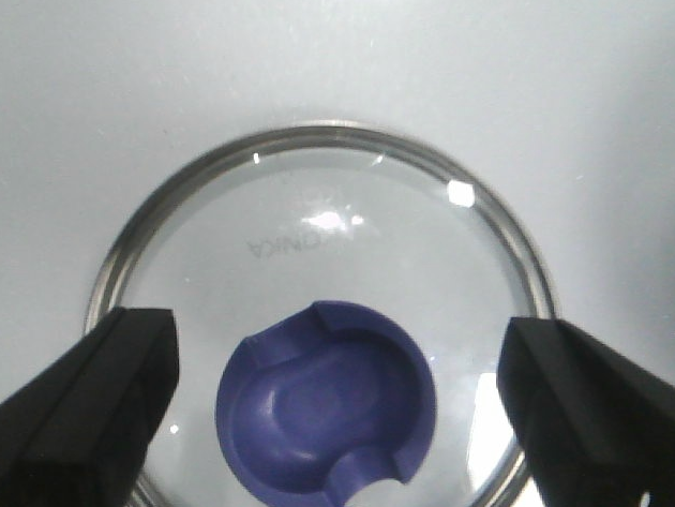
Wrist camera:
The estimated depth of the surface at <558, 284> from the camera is 20.4 centimetres.
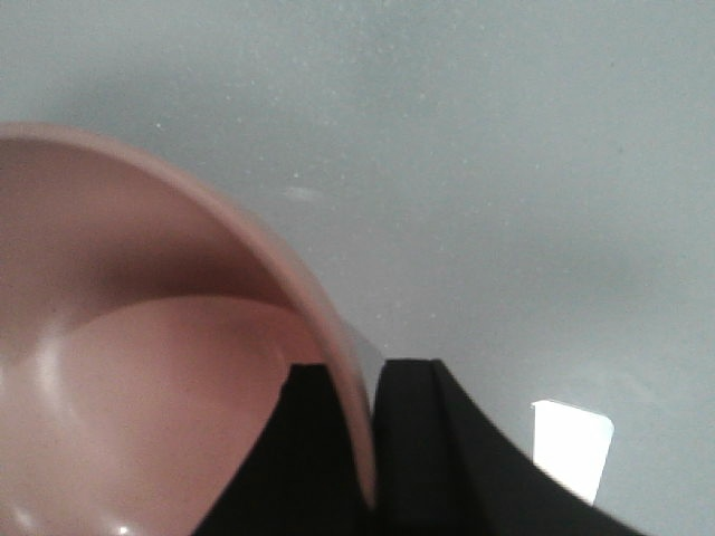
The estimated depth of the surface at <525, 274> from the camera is 16.2 centimetres.
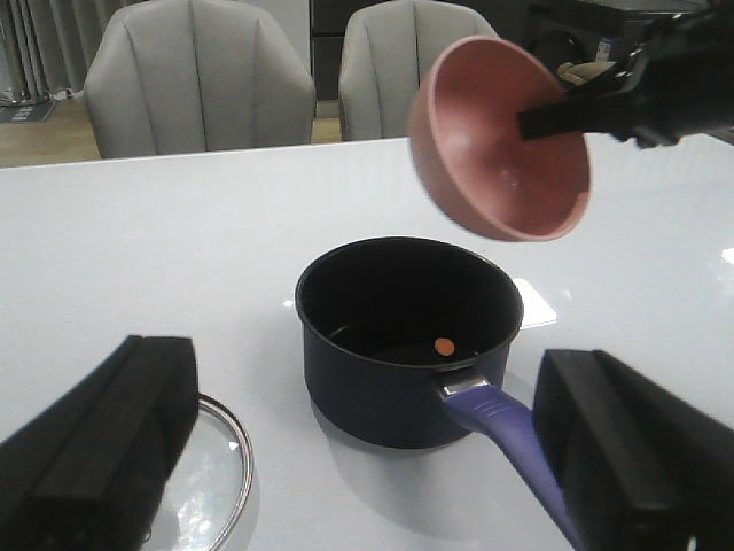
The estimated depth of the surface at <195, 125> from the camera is 132.1 centimetres.
